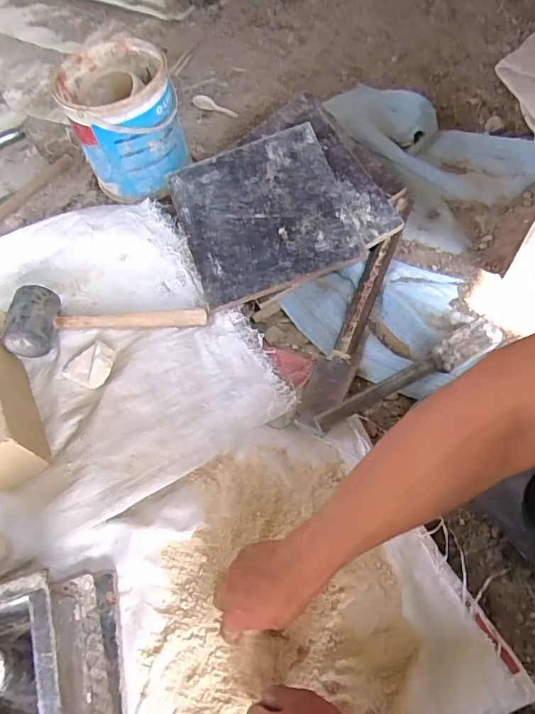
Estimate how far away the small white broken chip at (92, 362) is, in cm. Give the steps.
Edge pixels: (105, 343), (78, 384)
True span: about 7.0 cm
Apparent span = sqrt((105 - 78)^2 + (384 - 343)^2) = 49 px
Focal length: about 490 px
Depth = focal length * true span / apparent span = 490 * 7.0 / 49 = 70.0 cm
